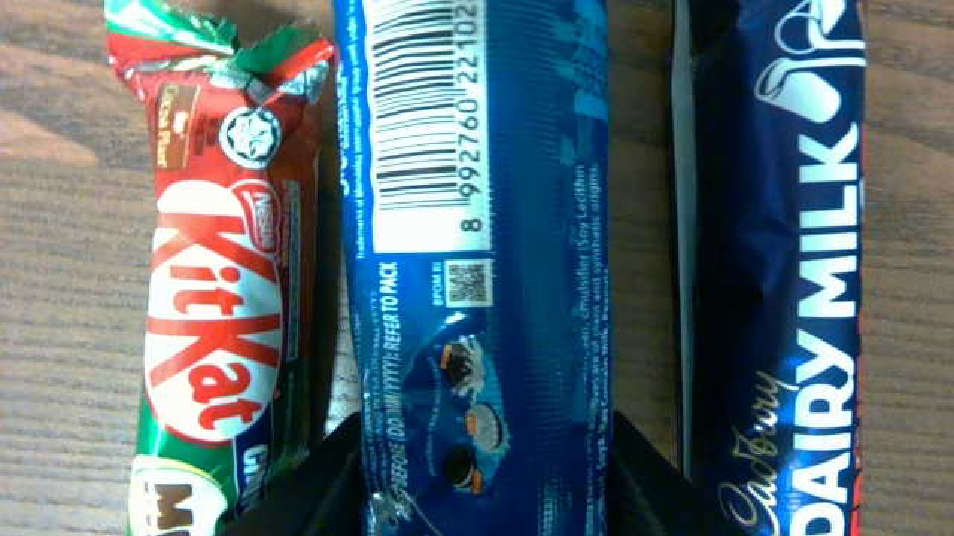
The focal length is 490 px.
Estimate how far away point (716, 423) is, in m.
0.09
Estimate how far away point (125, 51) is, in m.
0.08
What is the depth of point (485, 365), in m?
0.06
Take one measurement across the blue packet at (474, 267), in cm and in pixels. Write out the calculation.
True size ≈ 3.7 cm
Edge pixels: (347, 269), (607, 265)
Apparent size = √((607 - 347)² + (269 - 265)²) = 260 px
